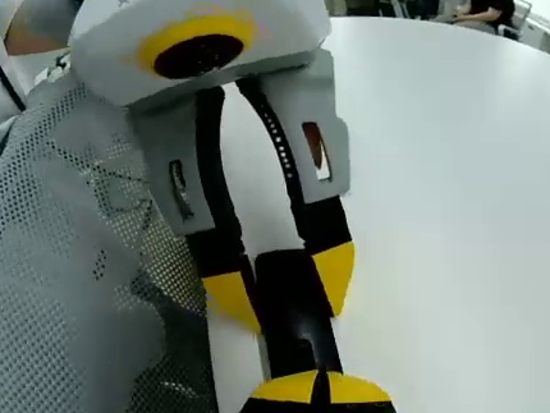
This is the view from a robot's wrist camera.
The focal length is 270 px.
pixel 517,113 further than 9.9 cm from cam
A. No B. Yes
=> B
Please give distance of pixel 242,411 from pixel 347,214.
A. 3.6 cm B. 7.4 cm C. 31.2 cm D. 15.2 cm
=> D
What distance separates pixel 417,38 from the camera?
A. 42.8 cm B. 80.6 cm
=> A
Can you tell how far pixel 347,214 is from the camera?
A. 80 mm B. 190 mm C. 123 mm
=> B
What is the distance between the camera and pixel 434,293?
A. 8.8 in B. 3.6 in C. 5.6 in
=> C
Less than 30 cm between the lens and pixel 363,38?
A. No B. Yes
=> A
